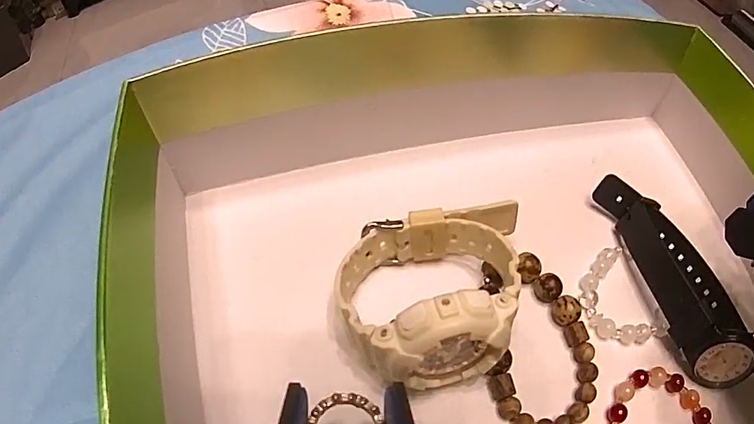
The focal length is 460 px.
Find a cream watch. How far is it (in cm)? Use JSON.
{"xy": [446, 339], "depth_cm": 13.1}
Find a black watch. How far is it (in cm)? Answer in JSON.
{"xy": [716, 346], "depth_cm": 13.6}
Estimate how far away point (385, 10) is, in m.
0.282
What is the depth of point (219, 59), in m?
0.146
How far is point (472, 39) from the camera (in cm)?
16.1
